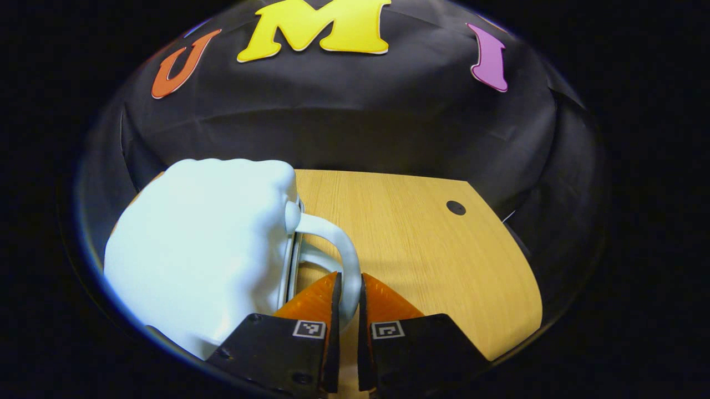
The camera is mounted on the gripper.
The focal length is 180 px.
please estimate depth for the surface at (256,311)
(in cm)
around 8.4 centimetres
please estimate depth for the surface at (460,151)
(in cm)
around 39.9 centimetres
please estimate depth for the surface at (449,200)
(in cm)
around 39.6 centimetres
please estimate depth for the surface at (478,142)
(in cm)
around 37.9 centimetres
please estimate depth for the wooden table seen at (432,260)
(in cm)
around 26.0 centimetres
